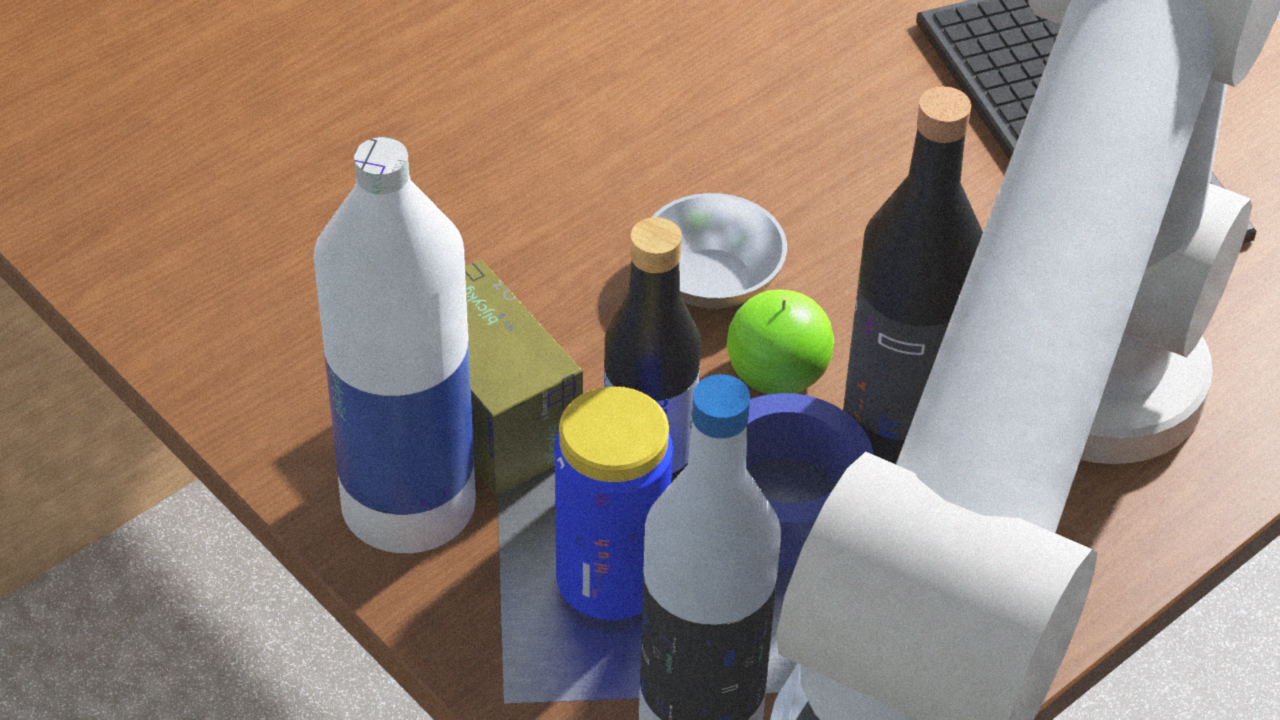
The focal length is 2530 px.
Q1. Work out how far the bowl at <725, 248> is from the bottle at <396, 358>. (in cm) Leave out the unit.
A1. 39

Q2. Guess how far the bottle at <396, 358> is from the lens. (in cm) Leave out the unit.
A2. 149

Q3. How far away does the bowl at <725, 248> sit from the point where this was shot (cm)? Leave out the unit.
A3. 181

